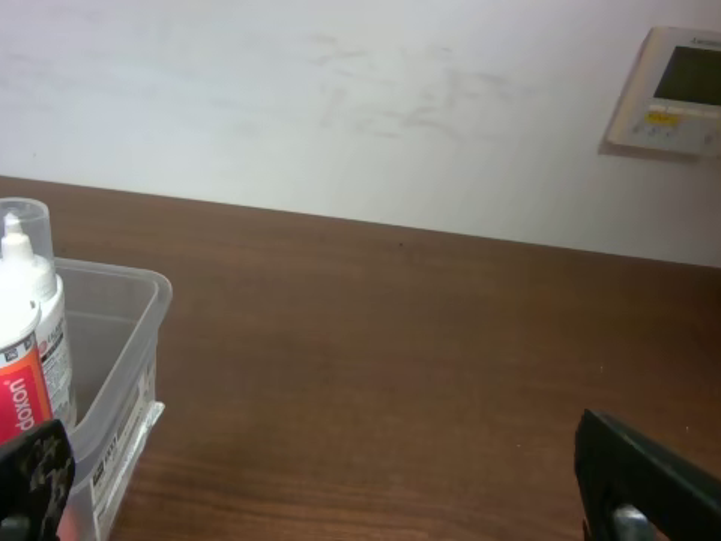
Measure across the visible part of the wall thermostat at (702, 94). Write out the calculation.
True size: about 12.7 cm
Edge pixels: (695, 153), (710, 32)
Size in pixels = sqrt((710 - 695)^2 + (153 - 32)^2) = 122 px
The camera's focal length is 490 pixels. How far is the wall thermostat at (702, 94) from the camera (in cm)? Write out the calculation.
Depth = focal length * true size / size in pixels = 490 * 12.7 / 122 = 51.0 cm
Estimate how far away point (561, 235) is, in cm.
62.1
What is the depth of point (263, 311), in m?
0.43
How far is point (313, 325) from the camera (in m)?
0.42
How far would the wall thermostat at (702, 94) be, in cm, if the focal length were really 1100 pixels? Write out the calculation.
Depth = focal length * true size / size in pixels = 1100 * 12.7 / 122 = 114.5 cm
